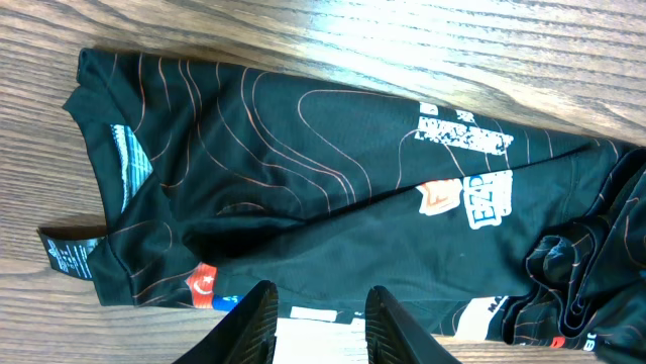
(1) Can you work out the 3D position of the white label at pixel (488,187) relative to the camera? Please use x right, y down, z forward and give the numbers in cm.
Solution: (9.0, 0.3, 18.0)
